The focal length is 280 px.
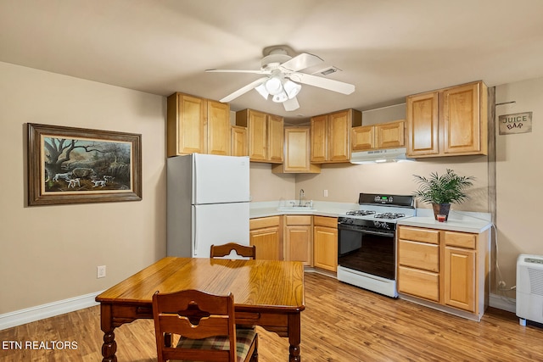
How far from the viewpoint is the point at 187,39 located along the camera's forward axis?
2.05m

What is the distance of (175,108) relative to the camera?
3.29 metres

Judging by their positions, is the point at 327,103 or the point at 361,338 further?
the point at 327,103

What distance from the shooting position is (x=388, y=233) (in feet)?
10.5

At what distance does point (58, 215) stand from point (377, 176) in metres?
3.85

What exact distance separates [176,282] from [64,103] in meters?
2.39

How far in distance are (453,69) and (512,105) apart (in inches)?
37.0

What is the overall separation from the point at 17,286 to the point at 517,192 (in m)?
4.97

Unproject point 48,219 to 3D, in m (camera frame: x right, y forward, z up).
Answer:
(-2.18, 2.73, -0.38)

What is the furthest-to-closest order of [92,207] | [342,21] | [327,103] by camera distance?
[327,103]
[92,207]
[342,21]

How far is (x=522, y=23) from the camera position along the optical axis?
1.81 m

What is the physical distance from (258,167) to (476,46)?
3.07 metres

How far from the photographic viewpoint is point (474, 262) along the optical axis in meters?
2.64

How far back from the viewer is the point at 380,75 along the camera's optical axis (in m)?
2.71

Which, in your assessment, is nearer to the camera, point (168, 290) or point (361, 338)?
point (168, 290)

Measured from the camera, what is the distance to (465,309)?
8.83ft

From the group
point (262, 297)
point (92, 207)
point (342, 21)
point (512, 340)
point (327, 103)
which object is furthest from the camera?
point (327, 103)

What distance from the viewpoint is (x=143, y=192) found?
10.8 feet

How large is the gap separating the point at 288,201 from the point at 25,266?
350 centimetres

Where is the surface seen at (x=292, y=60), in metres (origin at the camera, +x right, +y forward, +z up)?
(0.14, 1.81, 0.78)

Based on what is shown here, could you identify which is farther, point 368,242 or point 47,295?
point 368,242

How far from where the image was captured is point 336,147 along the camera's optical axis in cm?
409

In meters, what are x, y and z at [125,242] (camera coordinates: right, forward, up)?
(-1.67, 3.17, -0.71)
